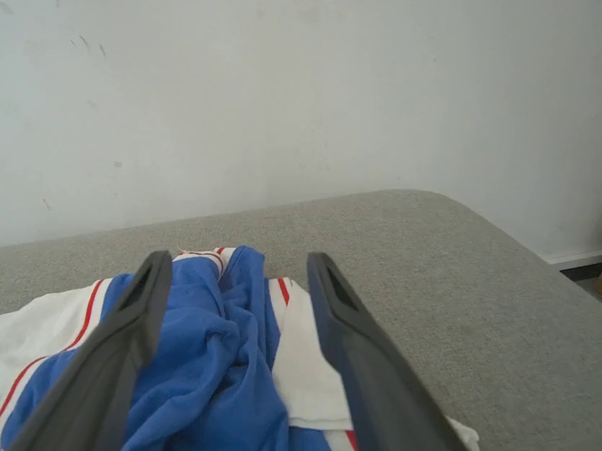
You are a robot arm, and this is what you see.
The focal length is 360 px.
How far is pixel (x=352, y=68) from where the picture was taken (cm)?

49.0 centimetres

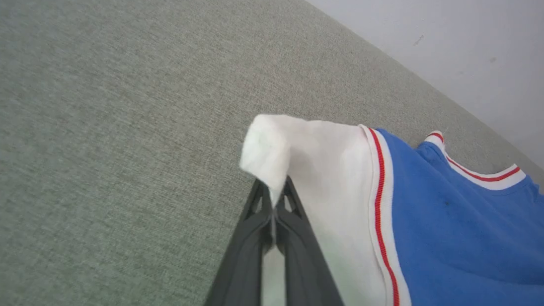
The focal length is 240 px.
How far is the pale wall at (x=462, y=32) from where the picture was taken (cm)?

37.8 centimetres

